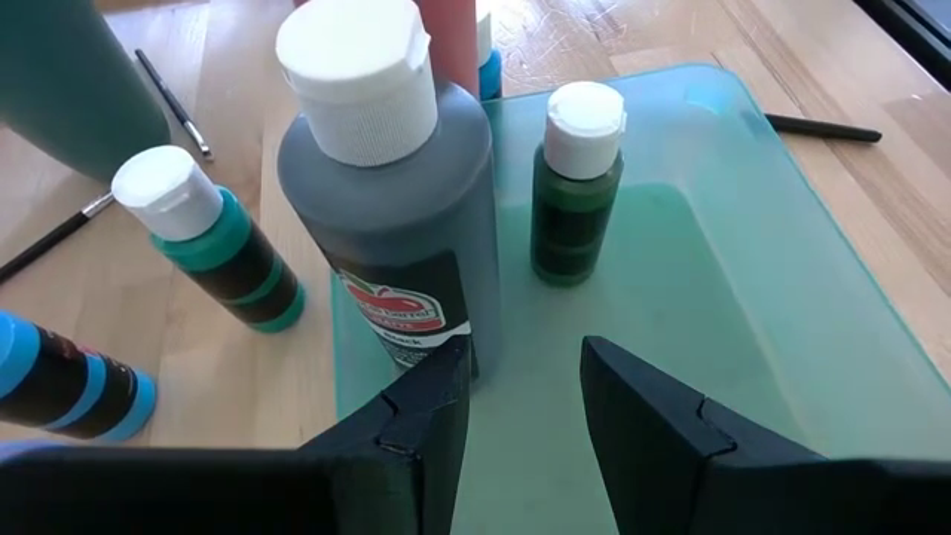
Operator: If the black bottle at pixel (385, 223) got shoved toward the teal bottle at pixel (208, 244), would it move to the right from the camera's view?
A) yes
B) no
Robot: B)
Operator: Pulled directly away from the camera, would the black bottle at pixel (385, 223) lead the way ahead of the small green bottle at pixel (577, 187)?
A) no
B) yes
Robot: A)
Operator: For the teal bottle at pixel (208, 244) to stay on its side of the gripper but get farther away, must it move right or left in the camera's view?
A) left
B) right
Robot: A)
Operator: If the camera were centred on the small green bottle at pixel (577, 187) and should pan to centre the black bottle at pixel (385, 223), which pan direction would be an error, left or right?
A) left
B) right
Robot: B)
